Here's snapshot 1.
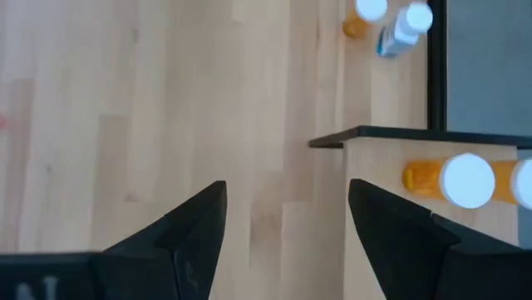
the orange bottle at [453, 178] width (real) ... 35 millimetres
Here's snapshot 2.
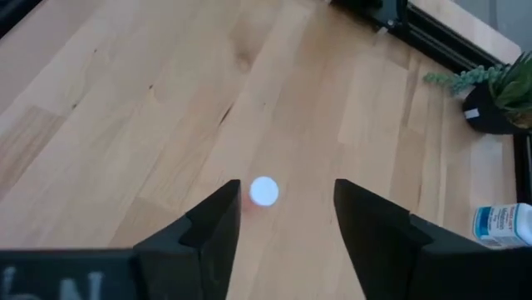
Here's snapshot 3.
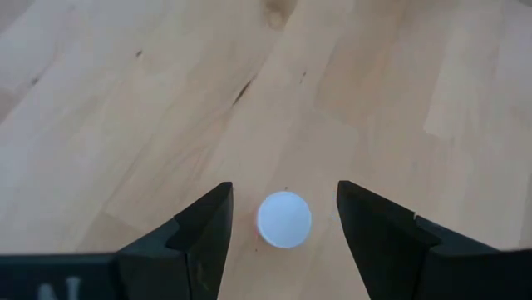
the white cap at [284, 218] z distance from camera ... 128 millimetres
